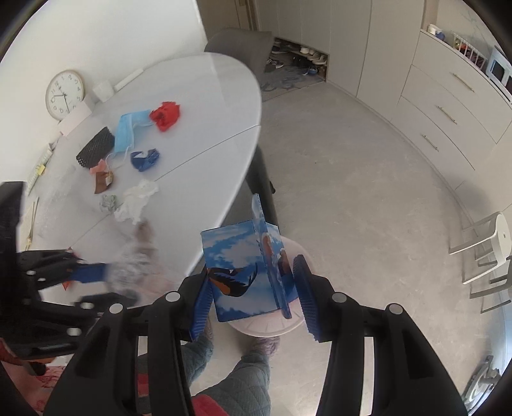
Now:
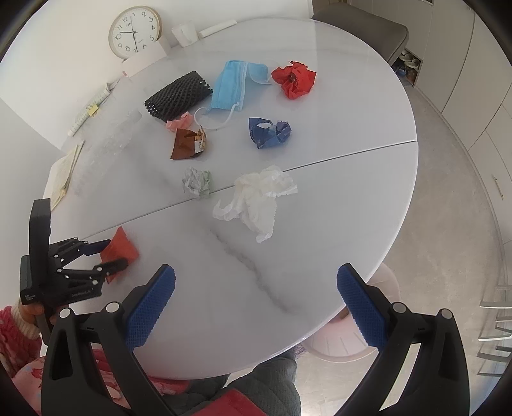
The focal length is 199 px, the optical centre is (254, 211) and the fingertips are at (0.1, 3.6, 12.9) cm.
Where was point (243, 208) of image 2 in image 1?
[126, 208]
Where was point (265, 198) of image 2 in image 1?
[137, 199]
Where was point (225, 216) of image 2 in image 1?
[120, 217]
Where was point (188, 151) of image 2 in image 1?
[104, 185]
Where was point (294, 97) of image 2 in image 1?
[165, 129]
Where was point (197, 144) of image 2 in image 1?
[107, 179]
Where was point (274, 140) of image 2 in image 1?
[147, 163]
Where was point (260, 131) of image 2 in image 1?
[140, 160]
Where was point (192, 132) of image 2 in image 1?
[104, 172]
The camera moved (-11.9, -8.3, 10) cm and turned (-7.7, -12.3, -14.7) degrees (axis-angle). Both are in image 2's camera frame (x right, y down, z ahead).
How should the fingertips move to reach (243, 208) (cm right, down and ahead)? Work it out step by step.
Match in image 1: (126, 208)
Lens distortion: too large to triangulate
Depth: about 20.3 cm
Right of the camera = (x - centre x) * depth / focal length = (243 - 254) * 20.3 / 199 = -1.1 cm
Down from the camera = (y - centre y) * depth / focal length = (208 - 211) * 20.3 / 199 = -0.3 cm
From the fingertips = (right, down, depth) - fingertips = (-1.1, -0.3, 20.3) - (0.1, 3.6, 12.9) = (-1.2, -3.9, 7.4) cm
Is that point where the fingertips would close? no
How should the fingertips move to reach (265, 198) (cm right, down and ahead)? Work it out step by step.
Match in image 1: (137, 199)
Lens distortion: too large to triangulate
Depth: about 20.6 cm
Right of the camera = (x - centre x) * depth / focal length = (265 - 254) * 20.6 / 199 = 1.1 cm
Down from the camera = (y - centre y) * depth / focal length = (198 - 211) * 20.6 / 199 = -1.3 cm
From the fingertips = (right, down, depth) - fingertips = (1.1, -1.3, 20.6) - (0.1, 3.6, 12.9) = (1.0, -4.9, 7.7) cm
Is that point where the fingertips would close? no
